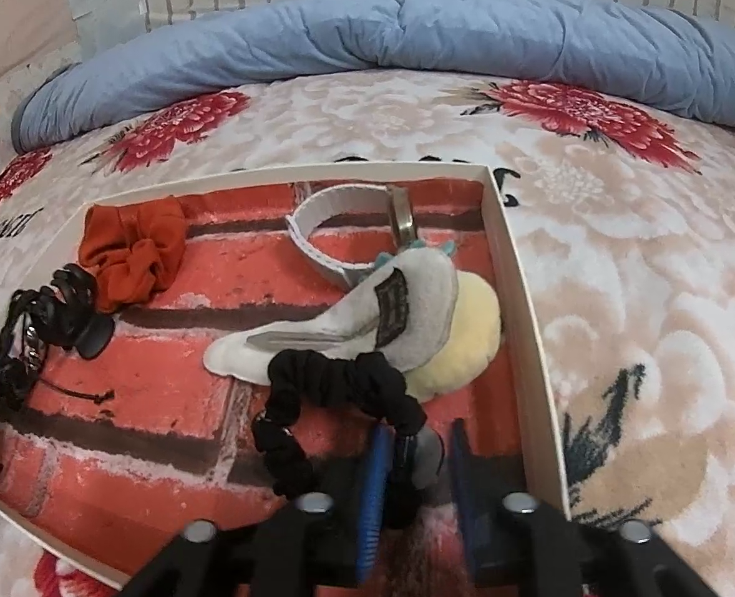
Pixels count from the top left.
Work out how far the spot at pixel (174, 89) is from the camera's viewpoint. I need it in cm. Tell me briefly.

The spot at pixel (174, 89) appears at a camera distance of 55 cm.

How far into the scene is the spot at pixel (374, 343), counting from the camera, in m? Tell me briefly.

The estimated depth of the spot at pixel (374, 343) from the camera is 0.14 m.

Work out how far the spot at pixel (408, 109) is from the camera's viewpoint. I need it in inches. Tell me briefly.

The depth of the spot at pixel (408, 109) is 15 in.

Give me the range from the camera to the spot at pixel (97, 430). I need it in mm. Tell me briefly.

In this image, the depth of the spot at pixel (97, 430) is roughly 152 mm.

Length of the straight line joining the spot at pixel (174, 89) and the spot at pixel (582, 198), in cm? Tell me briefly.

Straight-line distance, the spot at pixel (174, 89) to the spot at pixel (582, 198): 67 cm.

